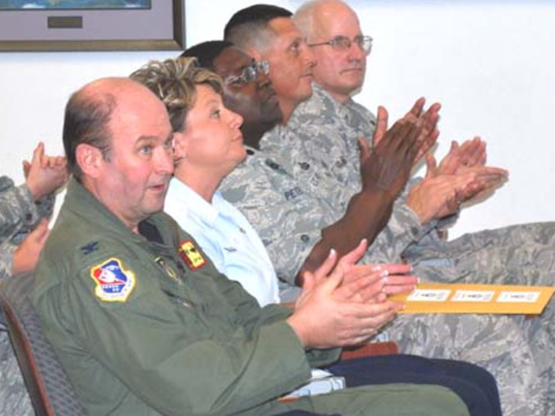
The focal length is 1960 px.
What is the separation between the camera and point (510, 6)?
297 inches

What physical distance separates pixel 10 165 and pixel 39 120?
22 cm

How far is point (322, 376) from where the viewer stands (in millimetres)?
4122

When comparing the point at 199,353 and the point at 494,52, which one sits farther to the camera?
the point at 494,52

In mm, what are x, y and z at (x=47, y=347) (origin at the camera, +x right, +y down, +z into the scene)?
(-387, 236, 3303)

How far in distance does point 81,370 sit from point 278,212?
1.74m

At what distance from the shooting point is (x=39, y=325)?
10.9ft

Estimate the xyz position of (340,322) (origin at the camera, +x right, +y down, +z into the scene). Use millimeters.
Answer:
(114, 208, 3563)

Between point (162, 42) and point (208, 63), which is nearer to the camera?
point (208, 63)

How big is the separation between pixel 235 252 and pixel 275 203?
0.51 meters

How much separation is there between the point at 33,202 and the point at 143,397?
3.06 m

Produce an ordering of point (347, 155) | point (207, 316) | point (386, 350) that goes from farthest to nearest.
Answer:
point (347, 155)
point (386, 350)
point (207, 316)

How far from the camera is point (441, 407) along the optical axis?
380cm

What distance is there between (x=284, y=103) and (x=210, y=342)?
256 centimetres

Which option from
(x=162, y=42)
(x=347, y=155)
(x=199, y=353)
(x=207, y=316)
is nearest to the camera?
(x=199, y=353)

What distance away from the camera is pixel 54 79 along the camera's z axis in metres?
7.63

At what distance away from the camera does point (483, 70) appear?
761 cm

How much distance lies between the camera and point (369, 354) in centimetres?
490

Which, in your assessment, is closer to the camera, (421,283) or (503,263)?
(421,283)

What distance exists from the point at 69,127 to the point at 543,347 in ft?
8.60

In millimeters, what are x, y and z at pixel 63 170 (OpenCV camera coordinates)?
(-692, -120, 6355)

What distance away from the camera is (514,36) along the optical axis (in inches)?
298

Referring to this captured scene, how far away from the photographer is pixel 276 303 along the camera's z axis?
4453 millimetres
